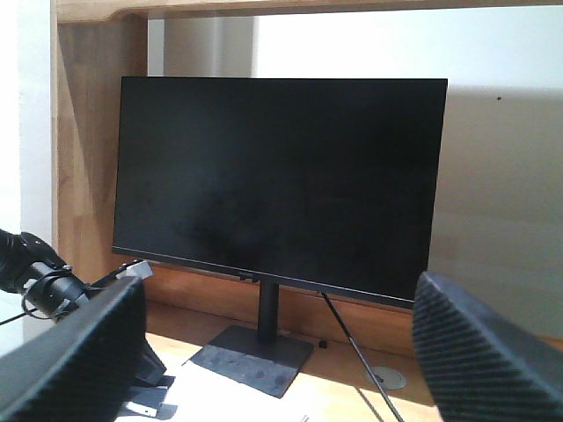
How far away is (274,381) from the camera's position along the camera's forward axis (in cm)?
68.1

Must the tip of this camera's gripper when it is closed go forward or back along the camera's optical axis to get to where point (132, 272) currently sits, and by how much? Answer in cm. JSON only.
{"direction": "forward", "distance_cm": 42.2}

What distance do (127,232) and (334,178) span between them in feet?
1.291

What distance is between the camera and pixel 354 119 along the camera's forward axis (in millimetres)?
638

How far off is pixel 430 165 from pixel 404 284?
0.574 feet

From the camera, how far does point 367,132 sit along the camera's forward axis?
0.633m

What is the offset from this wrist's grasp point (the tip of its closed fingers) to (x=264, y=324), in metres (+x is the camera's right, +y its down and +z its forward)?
(-0.033, 0.213, 0.686)

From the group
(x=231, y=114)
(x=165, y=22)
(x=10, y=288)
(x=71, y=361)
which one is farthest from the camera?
(x=165, y=22)

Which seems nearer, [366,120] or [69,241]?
[366,120]

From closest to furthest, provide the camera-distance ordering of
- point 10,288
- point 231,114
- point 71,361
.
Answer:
point 71,361 < point 10,288 < point 231,114

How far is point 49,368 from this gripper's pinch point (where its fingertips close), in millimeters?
63

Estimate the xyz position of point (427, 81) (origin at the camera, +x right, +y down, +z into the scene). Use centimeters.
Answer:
(20.4, -16.0, 60.4)

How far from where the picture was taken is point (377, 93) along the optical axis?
62.7 cm

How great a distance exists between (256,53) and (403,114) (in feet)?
1.557

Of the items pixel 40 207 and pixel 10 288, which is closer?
pixel 10 288

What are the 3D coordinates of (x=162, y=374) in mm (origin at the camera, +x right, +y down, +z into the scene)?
(-164, 246, 593)

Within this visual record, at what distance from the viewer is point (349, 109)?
64.1 cm

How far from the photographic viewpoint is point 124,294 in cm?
10.1

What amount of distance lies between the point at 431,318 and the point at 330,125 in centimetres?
56.6

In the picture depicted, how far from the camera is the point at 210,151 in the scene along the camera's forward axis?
718 millimetres

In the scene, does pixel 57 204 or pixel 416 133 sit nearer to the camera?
pixel 416 133

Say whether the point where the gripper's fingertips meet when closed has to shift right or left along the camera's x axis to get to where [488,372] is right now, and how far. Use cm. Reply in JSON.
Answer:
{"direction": "right", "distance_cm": 3.6}

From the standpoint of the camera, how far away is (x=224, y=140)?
2.323 feet

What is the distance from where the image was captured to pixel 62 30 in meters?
0.719

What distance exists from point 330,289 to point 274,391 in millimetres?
176

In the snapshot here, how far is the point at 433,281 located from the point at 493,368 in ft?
0.127

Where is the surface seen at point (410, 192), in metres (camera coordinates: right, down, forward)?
(0.184, -0.005, 0.616)
